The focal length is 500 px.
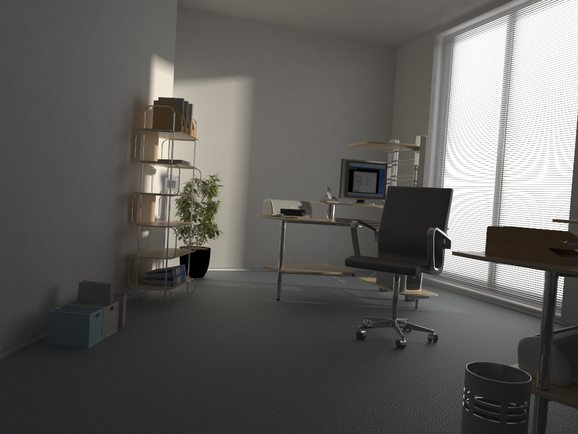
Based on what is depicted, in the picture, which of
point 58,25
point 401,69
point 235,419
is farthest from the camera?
point 401,69

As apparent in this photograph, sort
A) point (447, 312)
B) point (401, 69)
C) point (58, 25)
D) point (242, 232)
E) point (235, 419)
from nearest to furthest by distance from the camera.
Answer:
point (235, 419) → point (58, 25) → point (447, 312) → point (242, 232) → point (401, 69)

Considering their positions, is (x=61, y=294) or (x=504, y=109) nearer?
(x=61, y=294)

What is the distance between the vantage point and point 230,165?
5.95 meters

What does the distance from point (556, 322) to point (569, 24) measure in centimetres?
255

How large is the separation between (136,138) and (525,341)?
3275 mm

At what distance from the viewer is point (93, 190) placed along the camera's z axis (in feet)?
11.3

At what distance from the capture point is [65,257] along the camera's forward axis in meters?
3.15

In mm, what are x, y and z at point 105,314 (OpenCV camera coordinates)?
(-1099, 584, 3004)

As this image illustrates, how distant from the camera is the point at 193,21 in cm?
570

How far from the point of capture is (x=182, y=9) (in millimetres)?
5652

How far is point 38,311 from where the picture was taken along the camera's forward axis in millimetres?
2906

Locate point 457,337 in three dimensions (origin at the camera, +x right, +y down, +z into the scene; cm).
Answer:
(119, 85, 353)

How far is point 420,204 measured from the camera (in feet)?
11.8

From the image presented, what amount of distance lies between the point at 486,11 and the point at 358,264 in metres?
3.45

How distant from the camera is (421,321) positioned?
3964 mm

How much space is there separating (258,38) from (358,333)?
158 inches

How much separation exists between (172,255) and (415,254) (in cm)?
192

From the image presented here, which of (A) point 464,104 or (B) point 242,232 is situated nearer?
(A) point 464,104

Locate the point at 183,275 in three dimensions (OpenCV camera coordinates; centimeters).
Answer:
(-91, 50, 430)

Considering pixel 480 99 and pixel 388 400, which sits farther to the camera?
pixel 480 99

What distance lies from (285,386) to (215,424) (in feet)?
1.71

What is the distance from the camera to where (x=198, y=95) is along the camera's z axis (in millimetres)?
5774
